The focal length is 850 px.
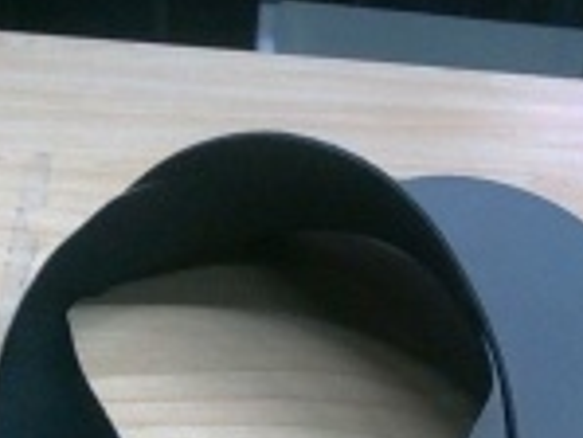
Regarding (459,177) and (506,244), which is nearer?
(506,244)

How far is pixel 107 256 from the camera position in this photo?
252 millimetres

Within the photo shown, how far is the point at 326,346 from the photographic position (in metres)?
0.256

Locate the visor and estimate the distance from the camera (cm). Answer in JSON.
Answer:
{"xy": [541, 361], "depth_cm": 22.9}

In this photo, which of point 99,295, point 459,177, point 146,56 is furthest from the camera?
point 146,56

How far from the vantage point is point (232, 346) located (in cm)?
25.0

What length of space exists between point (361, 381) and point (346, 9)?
5.384ft

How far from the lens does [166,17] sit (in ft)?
5.465

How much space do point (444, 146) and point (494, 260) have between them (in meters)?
0.179

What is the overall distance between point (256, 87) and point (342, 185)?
11.25 inches

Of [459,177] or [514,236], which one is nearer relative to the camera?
[514,236]

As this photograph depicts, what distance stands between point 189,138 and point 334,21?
4.800 ft

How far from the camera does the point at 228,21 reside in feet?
5.838

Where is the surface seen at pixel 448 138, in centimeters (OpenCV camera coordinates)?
(8.2, -4.1, 44.8)

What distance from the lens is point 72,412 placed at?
212 mm

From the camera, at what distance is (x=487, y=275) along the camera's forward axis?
0.255 metres

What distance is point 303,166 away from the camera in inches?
8.40

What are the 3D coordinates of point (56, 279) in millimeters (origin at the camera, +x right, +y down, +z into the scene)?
(-65, 17, 236)
